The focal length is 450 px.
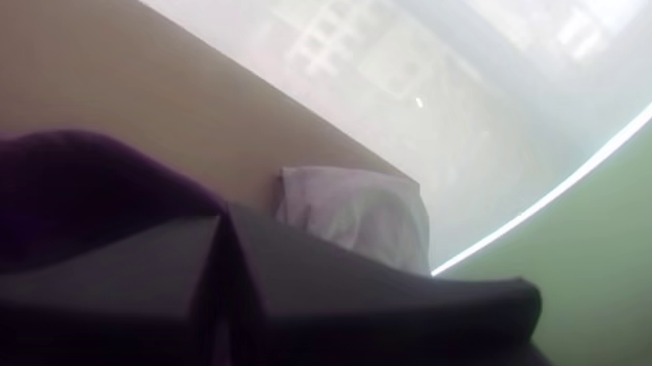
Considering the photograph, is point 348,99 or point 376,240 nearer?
point 376,240

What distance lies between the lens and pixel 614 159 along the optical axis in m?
0.730

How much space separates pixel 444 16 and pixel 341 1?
16.7cm

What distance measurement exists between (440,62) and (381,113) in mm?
146

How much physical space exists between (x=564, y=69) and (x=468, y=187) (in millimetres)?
299

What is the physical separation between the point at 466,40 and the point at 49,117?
60.5 cm

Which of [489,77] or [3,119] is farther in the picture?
[489,77]

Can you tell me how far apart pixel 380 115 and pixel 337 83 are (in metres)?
0.096

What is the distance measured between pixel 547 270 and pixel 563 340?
1.206 feet

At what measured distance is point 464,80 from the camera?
2.385 ft

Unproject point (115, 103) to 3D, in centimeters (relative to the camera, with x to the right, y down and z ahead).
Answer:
(-21.1, -7.7, 41.6)

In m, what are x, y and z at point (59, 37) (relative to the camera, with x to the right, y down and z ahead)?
(-0.285, -0.152, 0.408)

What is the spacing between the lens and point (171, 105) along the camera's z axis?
46.1 centimetres

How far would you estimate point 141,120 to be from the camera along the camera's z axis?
1.398 ft

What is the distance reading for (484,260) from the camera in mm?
969

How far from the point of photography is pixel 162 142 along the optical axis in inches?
16.86

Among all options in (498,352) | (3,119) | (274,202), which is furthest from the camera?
(274,202)

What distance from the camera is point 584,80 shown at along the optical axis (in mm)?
669

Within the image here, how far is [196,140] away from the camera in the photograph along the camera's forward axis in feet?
1.504

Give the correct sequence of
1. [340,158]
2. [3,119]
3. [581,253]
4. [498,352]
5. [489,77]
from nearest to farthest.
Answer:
1. [498,352]
2. [3,119]
3. [340,158]
4. [489,77]
5. [581,253]

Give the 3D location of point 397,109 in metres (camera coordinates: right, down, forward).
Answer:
(0.127, -0.125, 0.789)

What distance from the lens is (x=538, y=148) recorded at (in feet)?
2.538
